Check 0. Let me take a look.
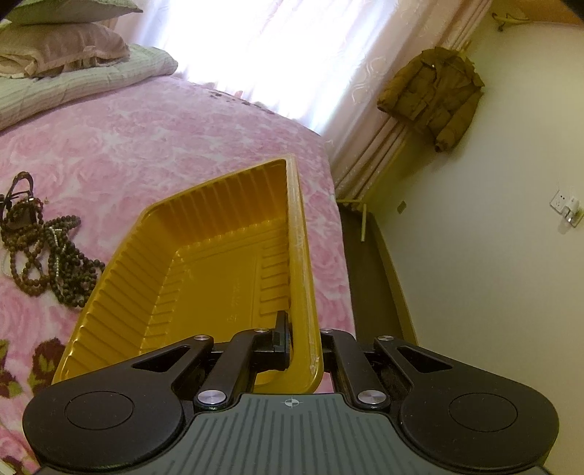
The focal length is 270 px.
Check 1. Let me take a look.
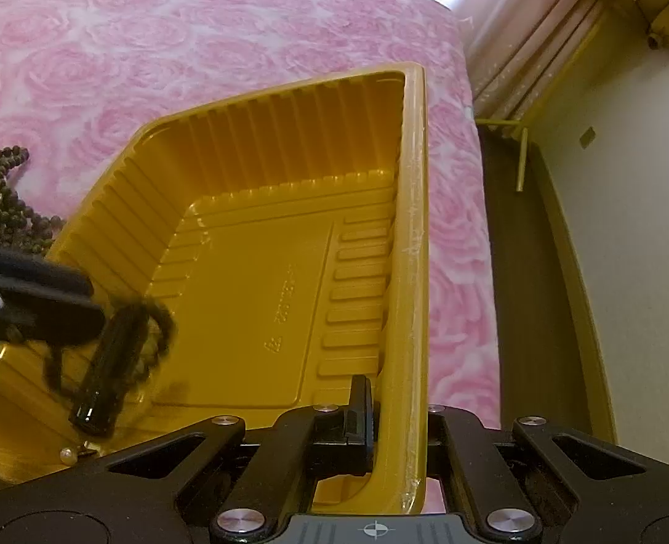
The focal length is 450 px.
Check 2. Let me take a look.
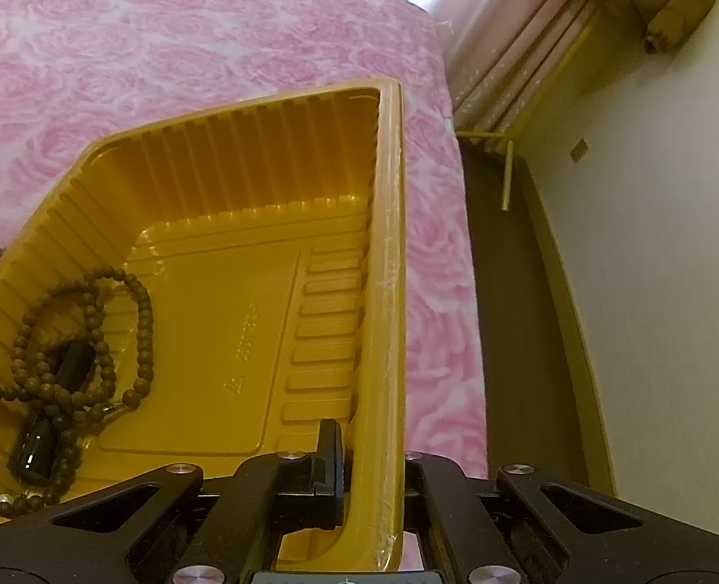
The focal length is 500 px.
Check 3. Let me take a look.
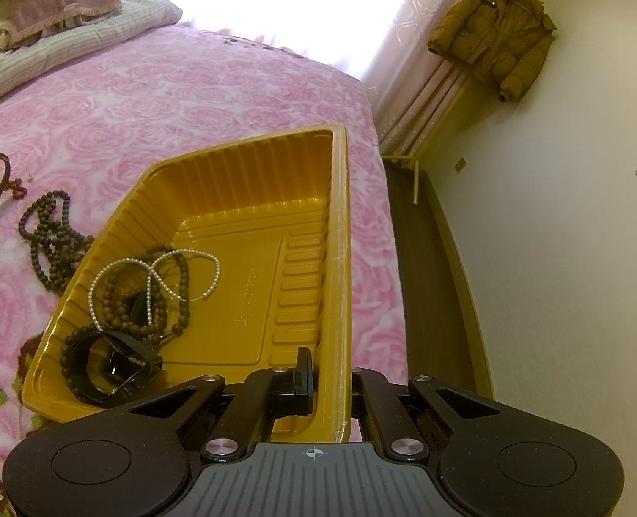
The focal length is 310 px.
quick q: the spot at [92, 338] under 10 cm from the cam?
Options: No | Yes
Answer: No
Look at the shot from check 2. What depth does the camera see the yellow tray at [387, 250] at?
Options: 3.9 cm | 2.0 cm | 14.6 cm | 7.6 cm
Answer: 14.6 cm
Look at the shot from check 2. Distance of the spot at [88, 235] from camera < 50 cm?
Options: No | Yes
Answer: Yes
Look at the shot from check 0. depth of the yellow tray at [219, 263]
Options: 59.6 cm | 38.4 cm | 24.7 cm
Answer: 24.7 cm
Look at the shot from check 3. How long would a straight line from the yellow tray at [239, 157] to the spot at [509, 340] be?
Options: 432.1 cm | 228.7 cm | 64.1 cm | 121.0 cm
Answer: 121.0 cm
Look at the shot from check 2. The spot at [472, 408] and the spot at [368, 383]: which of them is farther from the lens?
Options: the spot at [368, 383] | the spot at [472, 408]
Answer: the spot at [472, 408]
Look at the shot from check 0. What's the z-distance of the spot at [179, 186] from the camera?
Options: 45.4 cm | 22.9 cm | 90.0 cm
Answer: 45.4 cm
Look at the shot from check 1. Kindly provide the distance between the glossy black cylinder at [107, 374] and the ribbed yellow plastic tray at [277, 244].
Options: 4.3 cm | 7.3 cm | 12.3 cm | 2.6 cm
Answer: 12.3 cm
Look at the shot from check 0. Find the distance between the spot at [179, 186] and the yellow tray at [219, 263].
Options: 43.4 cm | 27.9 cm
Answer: 27.9 cm
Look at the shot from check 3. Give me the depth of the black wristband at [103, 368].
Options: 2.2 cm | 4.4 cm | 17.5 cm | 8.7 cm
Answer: 17.5 cm
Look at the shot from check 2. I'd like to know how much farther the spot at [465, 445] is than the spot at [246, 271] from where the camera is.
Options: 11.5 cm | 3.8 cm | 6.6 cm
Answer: 6.6 cm
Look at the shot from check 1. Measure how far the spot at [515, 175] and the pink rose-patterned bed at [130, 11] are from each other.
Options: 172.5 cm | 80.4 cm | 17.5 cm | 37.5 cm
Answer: 172.5 cm
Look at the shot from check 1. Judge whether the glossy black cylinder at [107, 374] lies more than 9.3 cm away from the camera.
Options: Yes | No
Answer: Yes
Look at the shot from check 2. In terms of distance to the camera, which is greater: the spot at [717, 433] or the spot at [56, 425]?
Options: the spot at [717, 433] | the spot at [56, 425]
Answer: the spot at [717, 433]
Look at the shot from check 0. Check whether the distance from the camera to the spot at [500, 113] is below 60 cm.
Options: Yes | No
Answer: No
